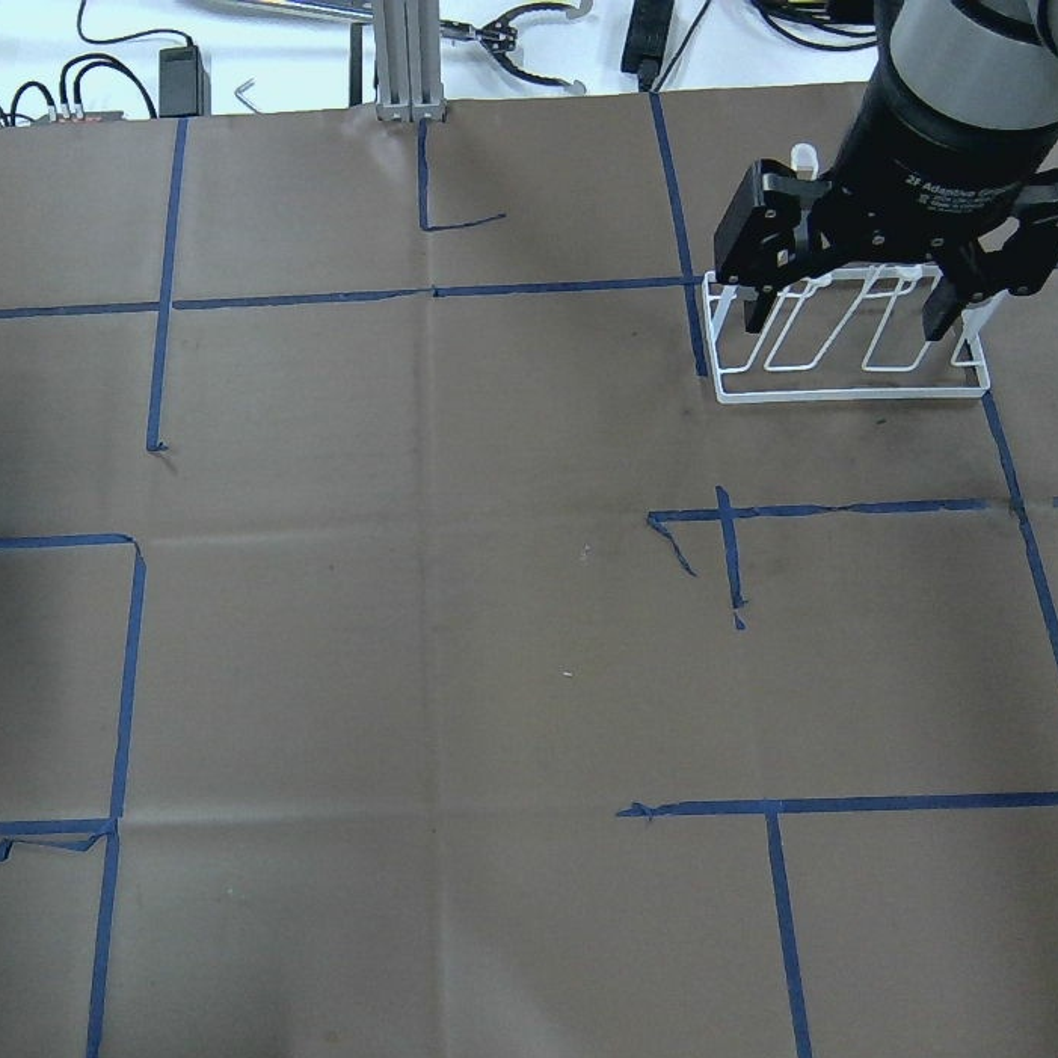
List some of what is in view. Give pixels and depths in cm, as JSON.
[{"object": "white wire cup rack", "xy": [848, 335], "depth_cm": 93.7}, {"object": "aluminium frame post", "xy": [408, 85], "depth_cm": 102.9}]
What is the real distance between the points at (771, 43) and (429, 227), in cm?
50.6
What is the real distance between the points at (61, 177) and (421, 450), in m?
0.498
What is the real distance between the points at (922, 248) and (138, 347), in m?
0.700
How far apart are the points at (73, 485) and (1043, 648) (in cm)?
80.1
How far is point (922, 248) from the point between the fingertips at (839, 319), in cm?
8.7
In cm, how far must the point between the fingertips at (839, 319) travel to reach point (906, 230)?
12.3
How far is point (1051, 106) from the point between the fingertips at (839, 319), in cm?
18.8
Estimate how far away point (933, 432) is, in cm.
89.9
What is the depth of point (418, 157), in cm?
104.7
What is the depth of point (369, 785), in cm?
79.7
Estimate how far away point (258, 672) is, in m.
0.840
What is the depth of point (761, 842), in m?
0.765
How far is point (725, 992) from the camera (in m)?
0.727
